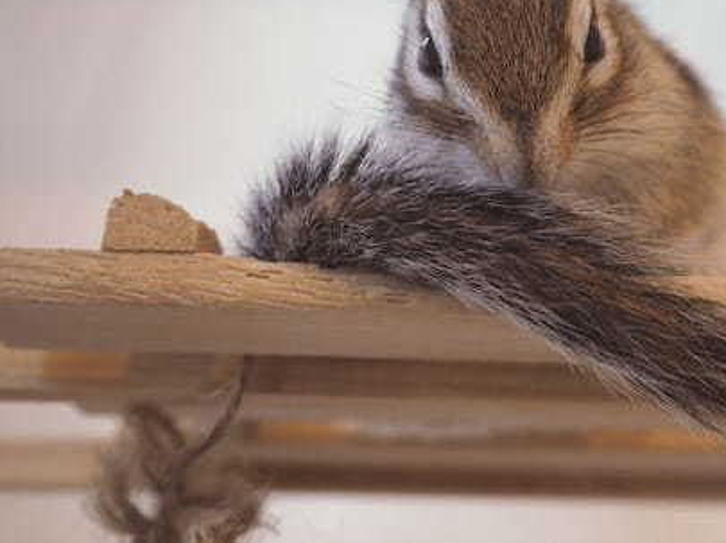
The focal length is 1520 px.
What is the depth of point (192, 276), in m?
0.195
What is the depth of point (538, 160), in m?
0.208
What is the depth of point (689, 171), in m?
0.247
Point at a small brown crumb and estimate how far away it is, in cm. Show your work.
Position in the image: (155, 226)
Edge pixels: (106, 217), (219, 241)
Size in pixels = √((219 - 106)² + (241 - 217)²) = 116 px
Real size ≈ 1.5 cm
Depth = focal length × real size / size in pixels = 1520 × 1.5 / 116 = 19.7 cm
